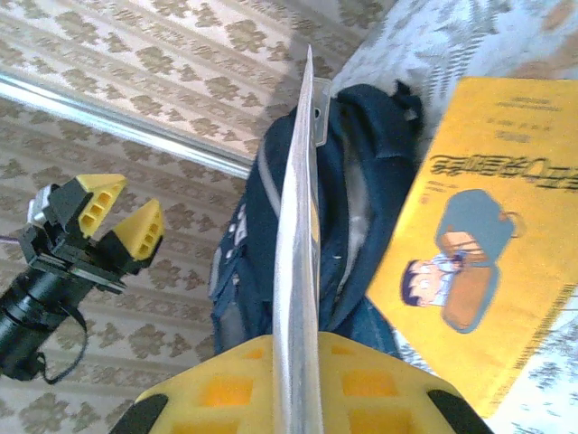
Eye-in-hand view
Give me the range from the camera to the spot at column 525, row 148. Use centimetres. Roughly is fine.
23 centimetres

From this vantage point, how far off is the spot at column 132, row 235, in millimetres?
360 millimetres

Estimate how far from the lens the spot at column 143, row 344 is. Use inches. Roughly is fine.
28 inches

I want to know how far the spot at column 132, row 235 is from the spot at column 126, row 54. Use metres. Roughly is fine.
0.48 metres

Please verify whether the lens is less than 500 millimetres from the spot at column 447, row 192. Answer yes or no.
yes

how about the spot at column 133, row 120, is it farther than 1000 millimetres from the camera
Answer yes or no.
no

